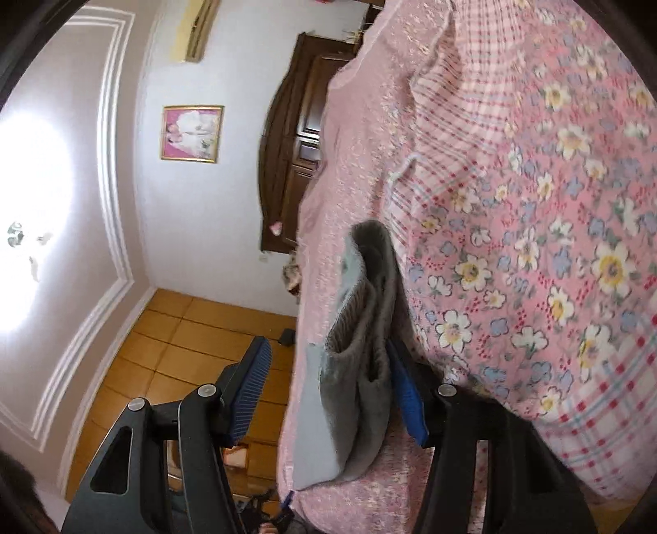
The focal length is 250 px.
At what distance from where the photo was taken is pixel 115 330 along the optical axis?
193.9cm

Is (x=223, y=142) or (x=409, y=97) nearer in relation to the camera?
(x=409, y=97)

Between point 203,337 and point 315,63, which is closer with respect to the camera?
point 315,63

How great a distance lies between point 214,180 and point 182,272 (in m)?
1.14

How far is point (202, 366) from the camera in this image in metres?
2.05

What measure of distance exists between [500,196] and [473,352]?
0.05m

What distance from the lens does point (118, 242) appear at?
194.3cm

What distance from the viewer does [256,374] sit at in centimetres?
9.3

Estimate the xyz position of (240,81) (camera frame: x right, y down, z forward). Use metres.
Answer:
(-0.721, -1.579, 1.504)

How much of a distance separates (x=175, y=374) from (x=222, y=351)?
1.740ft

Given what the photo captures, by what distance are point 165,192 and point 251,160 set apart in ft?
3.21

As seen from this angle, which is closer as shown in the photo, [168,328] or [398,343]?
[398,343]

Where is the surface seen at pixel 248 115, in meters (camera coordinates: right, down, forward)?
(-0.658, -1.309, 1.682)

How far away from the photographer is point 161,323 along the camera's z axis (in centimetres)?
230.7

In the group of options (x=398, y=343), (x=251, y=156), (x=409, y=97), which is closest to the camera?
(x=398, y=343)

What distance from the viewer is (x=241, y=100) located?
1.61 meters

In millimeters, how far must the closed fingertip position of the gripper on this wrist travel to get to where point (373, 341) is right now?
28

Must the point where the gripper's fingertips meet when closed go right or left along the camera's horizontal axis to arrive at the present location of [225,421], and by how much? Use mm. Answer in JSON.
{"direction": "left", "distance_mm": 33}

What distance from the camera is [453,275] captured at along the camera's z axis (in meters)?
0.08

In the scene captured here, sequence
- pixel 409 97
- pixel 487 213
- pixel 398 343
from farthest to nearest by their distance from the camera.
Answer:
pixel 409 97
pixel 398 343
pixel 487 213

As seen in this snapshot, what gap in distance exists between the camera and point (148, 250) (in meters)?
2.35

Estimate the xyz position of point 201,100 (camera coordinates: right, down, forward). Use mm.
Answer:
(-1095, -1499, 1572)

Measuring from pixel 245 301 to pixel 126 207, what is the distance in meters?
1.71

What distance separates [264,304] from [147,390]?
1.56 metres

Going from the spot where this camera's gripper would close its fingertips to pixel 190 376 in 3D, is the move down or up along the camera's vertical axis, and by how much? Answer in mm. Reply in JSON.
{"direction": "down", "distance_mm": 879}

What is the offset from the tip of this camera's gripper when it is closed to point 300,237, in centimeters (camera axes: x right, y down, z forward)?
(-21.2, -32.0, 170.8)

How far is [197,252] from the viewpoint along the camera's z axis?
7.780ft
